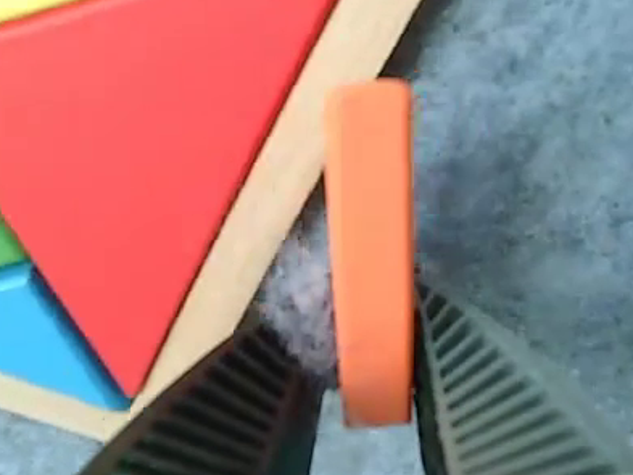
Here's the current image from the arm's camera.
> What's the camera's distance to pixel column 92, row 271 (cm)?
12.3 cm, roughly.
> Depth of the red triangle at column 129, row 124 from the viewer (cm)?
The red triangle at column 129, row 124 sits about 10.9 cm away.
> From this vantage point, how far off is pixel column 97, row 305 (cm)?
About 12.7 cm.
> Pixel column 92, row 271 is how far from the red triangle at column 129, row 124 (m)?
Somewhere around 0.028 m.
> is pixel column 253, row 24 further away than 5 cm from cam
Yes.
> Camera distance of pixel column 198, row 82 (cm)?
The camera is 10.4 cm from pixel column 198, row 82.
